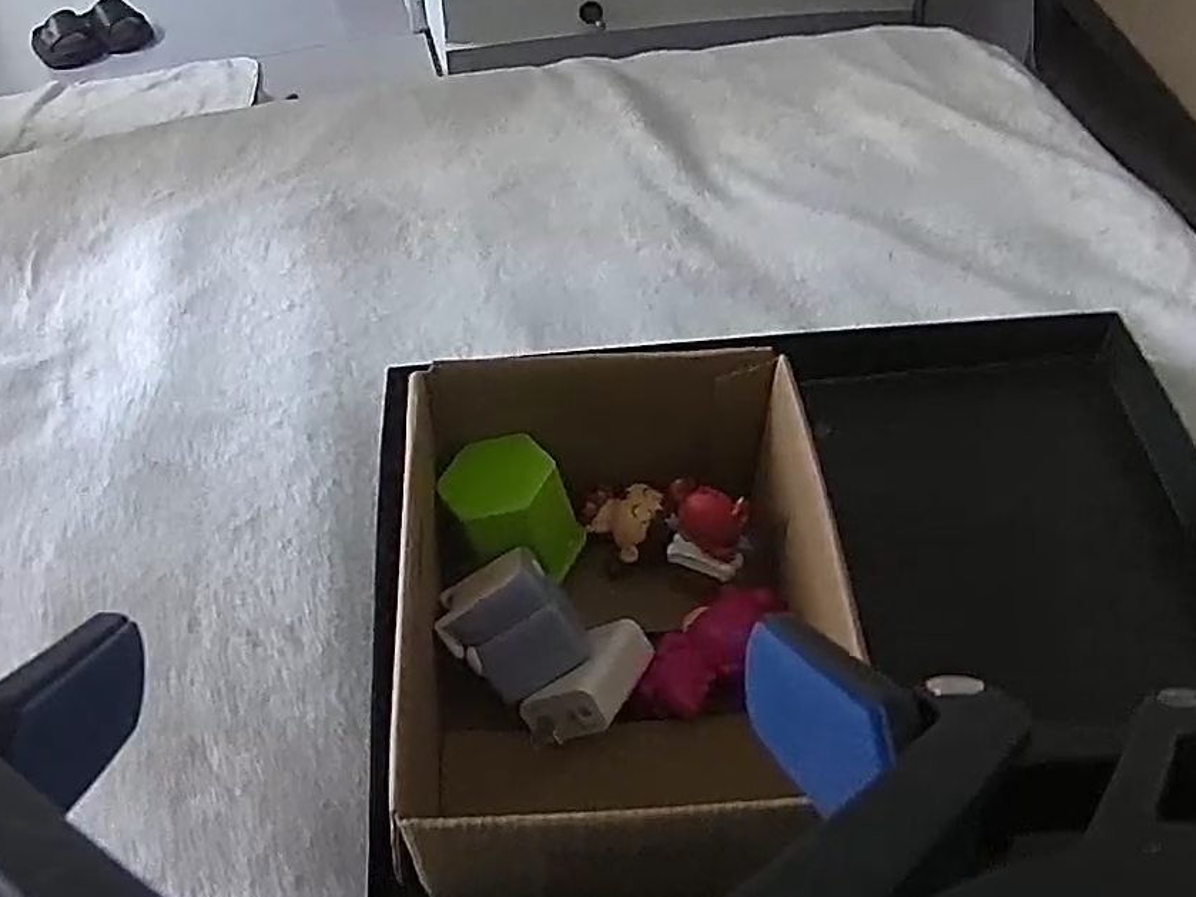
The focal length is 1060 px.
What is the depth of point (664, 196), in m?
0.65
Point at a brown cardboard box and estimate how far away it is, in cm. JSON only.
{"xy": [820, 506], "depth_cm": 33.4}
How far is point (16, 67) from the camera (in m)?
1.98
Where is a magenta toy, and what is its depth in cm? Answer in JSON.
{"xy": [697, 649], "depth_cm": 36.2}
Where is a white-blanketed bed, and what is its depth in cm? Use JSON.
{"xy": [176, 310], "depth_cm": 61.2}
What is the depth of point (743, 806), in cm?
25.5
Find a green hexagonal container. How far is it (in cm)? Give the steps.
Pixel: (503, 495)
Opposite edges: (470, 444), (561, 579)
Apparent size = √((561 - 470)² + (579 - 444)²) = 163 px
Actual size ≈ 6.3 cm
Distance = focal length × actual size / apparent size = 1060 × 6.3 / 163 = 41.0 cm
